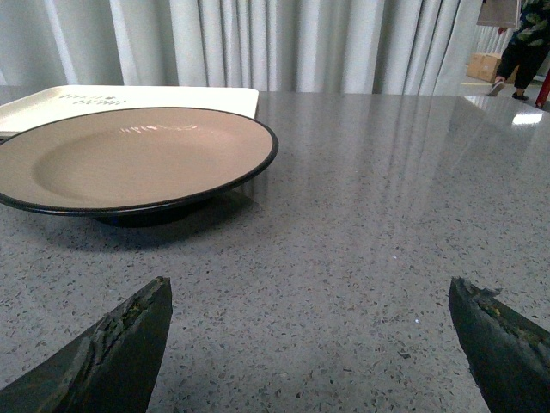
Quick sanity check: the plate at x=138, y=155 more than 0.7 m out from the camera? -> no
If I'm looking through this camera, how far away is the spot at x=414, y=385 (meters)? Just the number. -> 0.154
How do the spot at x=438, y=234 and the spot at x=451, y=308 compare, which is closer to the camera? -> spot at x=451, y=308
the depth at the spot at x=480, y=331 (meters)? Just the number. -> 0.086
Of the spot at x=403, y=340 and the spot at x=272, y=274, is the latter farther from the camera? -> yes
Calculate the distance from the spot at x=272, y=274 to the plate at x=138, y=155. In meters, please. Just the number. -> 0.191
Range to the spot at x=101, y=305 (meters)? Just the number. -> 0.191
